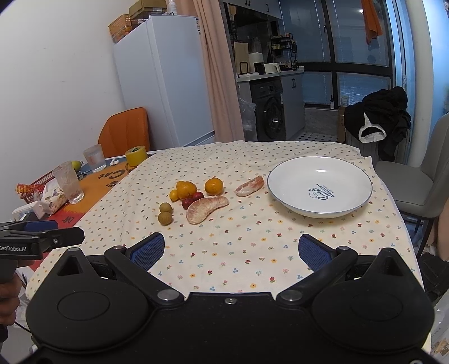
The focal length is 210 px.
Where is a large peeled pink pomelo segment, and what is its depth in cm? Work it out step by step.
Pixel: (207, 209)
Edge pixels: (186, 219), (222, 195)
Size in pixels = √((222 − 186)² + (219 − 195)²) = 43 px
Real size ≈ 8.6 cm
Depth = focal length × real size ÷ size in pixels = 210 × 8.6 ÷ 43 = 42.0 cm
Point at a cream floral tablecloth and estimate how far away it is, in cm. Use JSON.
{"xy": [238, 252], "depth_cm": 31.1}
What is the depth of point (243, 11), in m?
1.517
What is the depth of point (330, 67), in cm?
222.4
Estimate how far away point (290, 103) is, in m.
2.322
